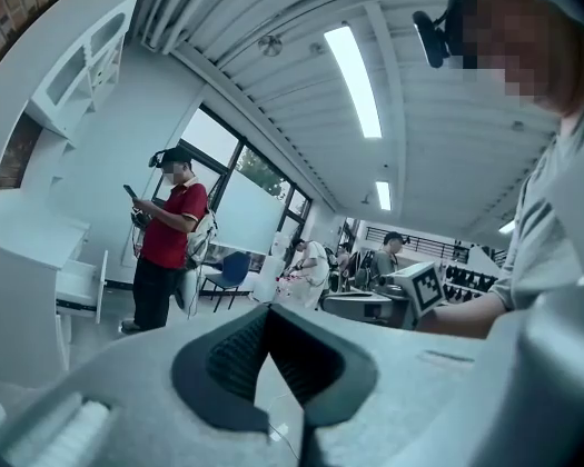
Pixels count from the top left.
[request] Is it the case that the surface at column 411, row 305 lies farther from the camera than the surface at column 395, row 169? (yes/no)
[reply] no
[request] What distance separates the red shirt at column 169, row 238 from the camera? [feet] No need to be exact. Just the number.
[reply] 3
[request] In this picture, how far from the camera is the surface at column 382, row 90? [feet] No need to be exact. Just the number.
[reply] 4
